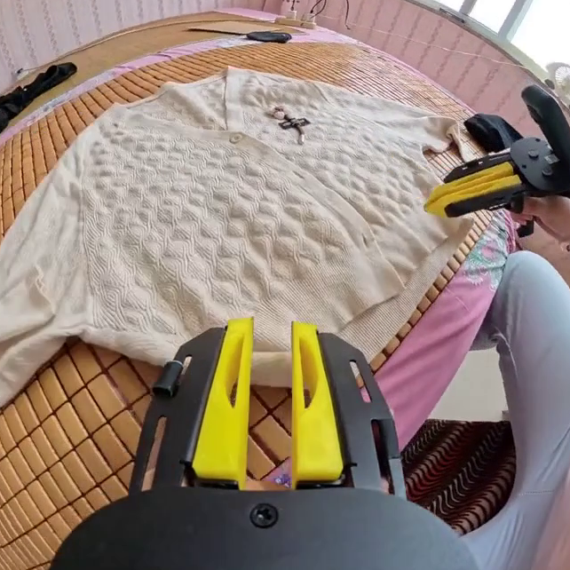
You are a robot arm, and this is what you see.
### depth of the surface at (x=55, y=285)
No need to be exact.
approximately 22 cm

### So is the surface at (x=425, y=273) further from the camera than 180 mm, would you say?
yes

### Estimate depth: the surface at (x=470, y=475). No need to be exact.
approximately 29 cm

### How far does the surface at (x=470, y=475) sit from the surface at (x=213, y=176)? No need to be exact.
approximately 64 cm

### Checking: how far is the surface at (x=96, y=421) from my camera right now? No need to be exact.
approximately 17 cm

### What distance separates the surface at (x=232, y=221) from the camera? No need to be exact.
approximately 28 cm

